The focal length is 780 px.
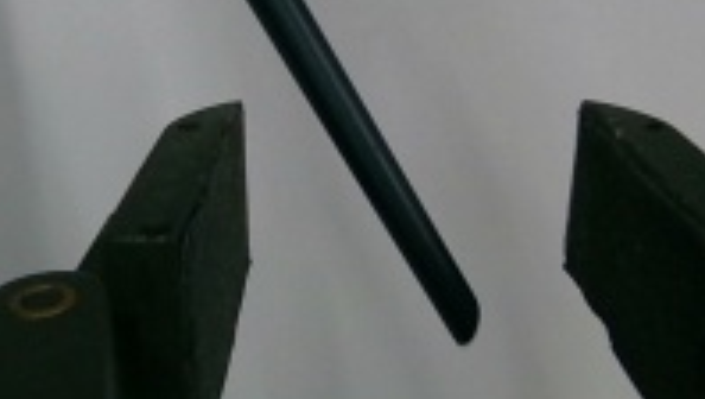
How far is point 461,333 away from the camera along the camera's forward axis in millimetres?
105

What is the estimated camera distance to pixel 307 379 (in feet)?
0.597

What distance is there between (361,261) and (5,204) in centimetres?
8.5

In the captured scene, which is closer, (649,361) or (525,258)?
(649,361)

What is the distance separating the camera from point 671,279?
77 mm

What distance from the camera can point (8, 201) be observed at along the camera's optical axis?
0.158m

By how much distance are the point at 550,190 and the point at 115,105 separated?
0.133m

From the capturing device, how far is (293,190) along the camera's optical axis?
0.633 ft

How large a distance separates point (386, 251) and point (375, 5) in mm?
73

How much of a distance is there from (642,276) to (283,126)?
0.412 feet

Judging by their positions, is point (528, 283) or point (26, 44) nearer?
point (26, 44)

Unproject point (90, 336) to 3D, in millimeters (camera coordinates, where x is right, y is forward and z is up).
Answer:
(-21, 62, -11)

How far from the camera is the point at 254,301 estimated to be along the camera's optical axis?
0.180m

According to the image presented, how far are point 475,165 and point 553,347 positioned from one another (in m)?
0.055

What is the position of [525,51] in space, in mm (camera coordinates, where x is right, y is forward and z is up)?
(57, 251, 49)

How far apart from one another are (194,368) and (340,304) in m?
0.118

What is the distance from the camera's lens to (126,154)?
17.3cm

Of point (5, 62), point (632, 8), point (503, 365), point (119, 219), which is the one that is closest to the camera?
point (119, 219)

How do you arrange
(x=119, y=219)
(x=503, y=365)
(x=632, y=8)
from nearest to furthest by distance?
(x=119, y=219) → (x=503, y=365) → (x=632, y=8)

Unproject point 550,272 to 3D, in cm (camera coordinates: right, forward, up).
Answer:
(5.8, 23.0, -2.1)

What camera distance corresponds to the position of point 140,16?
0.184 meters

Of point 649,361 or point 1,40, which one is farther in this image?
point 1,40

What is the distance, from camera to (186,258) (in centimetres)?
7.2
